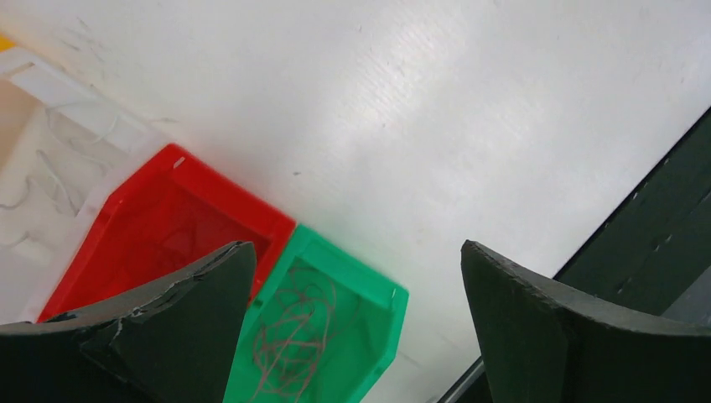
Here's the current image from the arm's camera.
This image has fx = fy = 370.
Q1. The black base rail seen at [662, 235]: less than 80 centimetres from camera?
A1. Yes.

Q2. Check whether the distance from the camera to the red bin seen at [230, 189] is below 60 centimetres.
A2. Yes.

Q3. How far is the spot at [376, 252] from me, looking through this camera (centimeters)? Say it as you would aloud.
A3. Thirty-six centimetres.

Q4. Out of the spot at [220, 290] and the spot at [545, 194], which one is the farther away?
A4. The spot at [545, 194].

